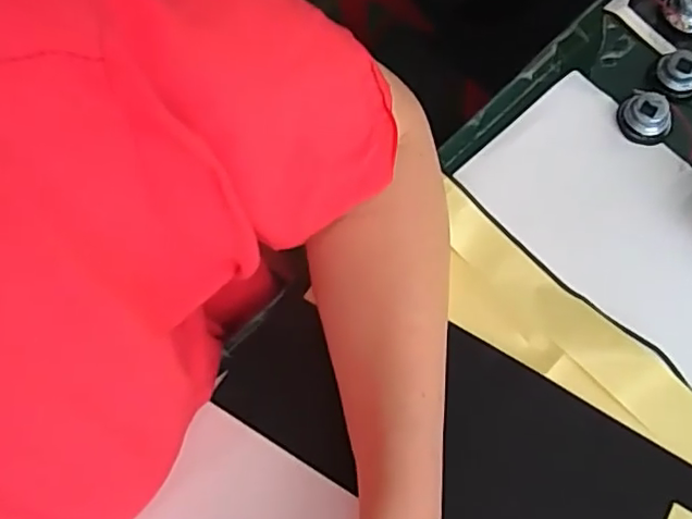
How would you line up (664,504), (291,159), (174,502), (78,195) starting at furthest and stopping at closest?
(174,502)
(664,504)
(291,159)
(78,195)

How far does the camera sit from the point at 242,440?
1.201ft

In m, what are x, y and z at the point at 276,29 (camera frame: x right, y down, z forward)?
(-0.023, -0.082, 0.235)

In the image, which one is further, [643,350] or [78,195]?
[643,350]

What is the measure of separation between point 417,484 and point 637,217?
0.715 ft

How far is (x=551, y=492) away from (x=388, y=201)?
0.181 metres

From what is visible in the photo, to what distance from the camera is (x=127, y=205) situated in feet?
0.662

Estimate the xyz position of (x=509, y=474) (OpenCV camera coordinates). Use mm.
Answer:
(91, 120, 345)

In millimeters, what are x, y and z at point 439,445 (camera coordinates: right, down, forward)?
(46, 90, 307)

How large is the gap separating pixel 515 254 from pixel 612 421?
11.4cm

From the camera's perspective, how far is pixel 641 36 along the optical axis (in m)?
0.418

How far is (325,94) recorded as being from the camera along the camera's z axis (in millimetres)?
269

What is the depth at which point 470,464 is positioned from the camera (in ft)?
1.155

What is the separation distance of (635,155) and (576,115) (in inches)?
1.87

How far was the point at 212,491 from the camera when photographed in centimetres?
36.3

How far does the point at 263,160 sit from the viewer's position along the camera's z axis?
24.5 cm

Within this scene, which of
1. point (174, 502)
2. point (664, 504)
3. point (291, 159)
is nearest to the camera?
point (291, 159)

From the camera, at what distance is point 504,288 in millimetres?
375

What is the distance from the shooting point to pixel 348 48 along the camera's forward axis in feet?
0.941

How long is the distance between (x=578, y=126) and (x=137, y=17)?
0.309 metres

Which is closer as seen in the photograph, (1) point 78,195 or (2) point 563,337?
(1) point 78,195

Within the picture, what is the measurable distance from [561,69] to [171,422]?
0.326m

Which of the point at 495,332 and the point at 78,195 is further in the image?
the point at 495,332
